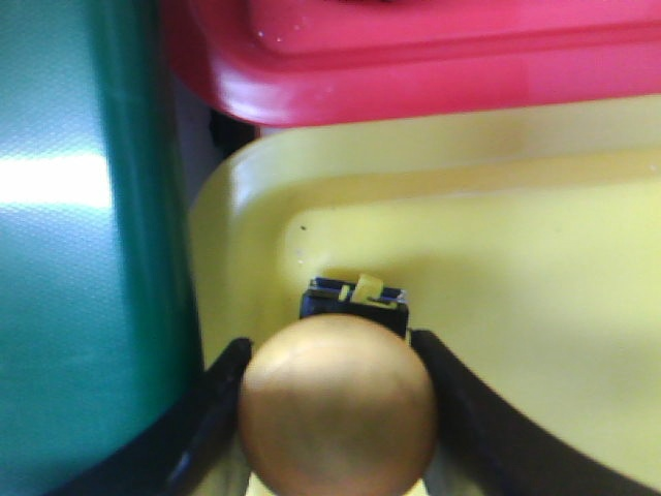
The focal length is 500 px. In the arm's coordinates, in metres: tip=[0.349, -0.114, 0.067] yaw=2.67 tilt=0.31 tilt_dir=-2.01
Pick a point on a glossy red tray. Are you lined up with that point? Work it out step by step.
Glossy red tray: pixel (274, 62)
Spot straight below the gripper: (337, 374)
Offset right in the picture ≈ -0.016 m
Offset up in the picture ≈ 0.083 m
Picture right, in the arm's axes = (cos(yaw), sin(yaw)) = (cos(2.67), sin(2.67)) = (-0.891, 0.454)
Picture up, in the arm's axes = (-sin(yaw), cos(yaw)) = (-0.454, -0.891)
Move = offset right * picture right + offset up * picture up = -0.016 * (-0.891, 0.454) + 0.083 * (-0.454, -0.891) = (-0.023, -0.081) m
Target = tip + move = (0.349, -0.114) + (-0.023, -0.081) = (0.326, -0.195) m
Length of the move = sqrt((-0.023)^2 + (-0.081)^2) = 0.084 m
Lined up (within 0.02 m)? 0.084 >= 0.02, so no
